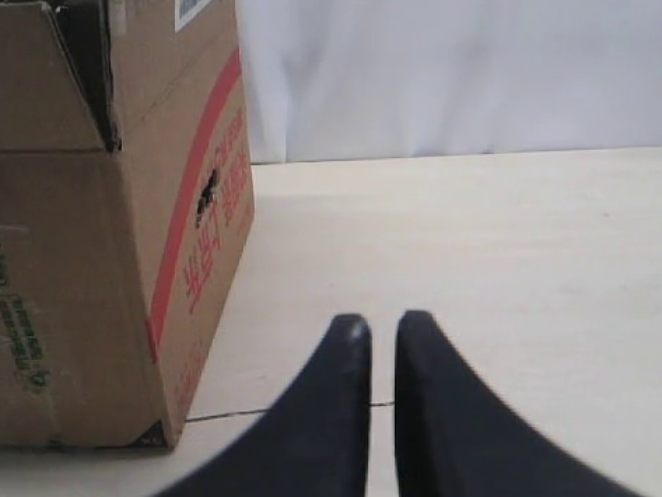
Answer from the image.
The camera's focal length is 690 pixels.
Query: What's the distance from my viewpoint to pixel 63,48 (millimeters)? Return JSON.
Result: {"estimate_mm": 247}
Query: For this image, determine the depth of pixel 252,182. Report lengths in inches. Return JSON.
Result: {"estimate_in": 22.6}
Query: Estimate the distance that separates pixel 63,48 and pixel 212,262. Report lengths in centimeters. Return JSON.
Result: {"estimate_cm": 20.3}
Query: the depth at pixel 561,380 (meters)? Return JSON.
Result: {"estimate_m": 0.393}
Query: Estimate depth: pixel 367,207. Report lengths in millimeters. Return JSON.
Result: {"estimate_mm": 588}
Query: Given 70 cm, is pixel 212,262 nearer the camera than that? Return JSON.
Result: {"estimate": true}
